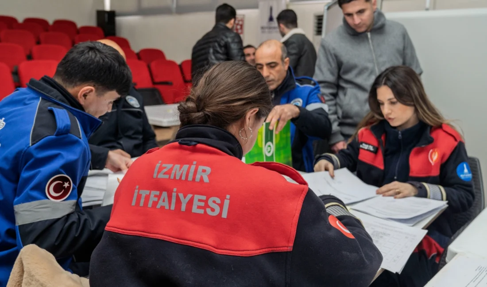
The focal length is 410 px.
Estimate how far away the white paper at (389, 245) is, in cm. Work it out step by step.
Edges: (350, 211), (427, 232)
True size ≈ 23.6 cm
Apparent size = sqrt((427 - 350)^2 + (232 - 211)^2) = 80 px
Distance from the camera = focal length * true size / apparent size = 410 * 23.6 / 80 = 121.0 cm
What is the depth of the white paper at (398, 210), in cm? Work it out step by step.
Edges: (351, 208), (447, 204)
True size ≈ 34.2 cm
Apparent size = sqrt((447 - 351)^2 + (208 - 204)^2) = 96 px
Distance from the camera = focal length * true size / apparent size = 410 * 34.2 / 96 = 146.1 cm
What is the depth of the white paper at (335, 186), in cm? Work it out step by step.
Edges: (301, 173), (373, 197)
True size ≈ 30.9 cm
Apparent size = sqrt((373 - 301)^2 + (197 - 173)^2) = 76 px
Distance from the camera = focal length * true size / apparent size = 410 * 30.9 / 76 = 166.7 cm
